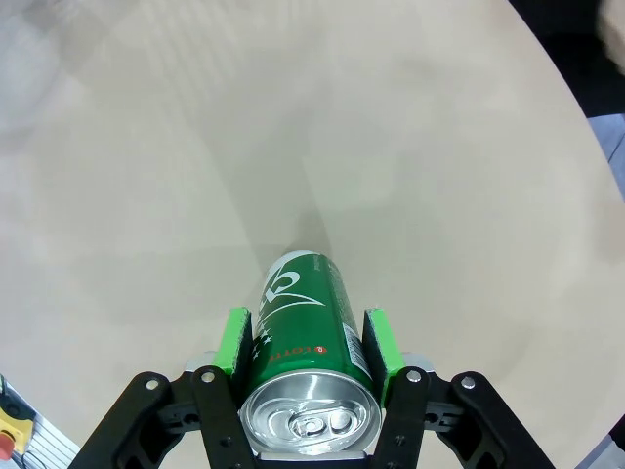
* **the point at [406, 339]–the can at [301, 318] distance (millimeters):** 166
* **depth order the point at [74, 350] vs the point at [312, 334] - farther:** point at [74, 350]
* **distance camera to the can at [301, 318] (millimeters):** 131
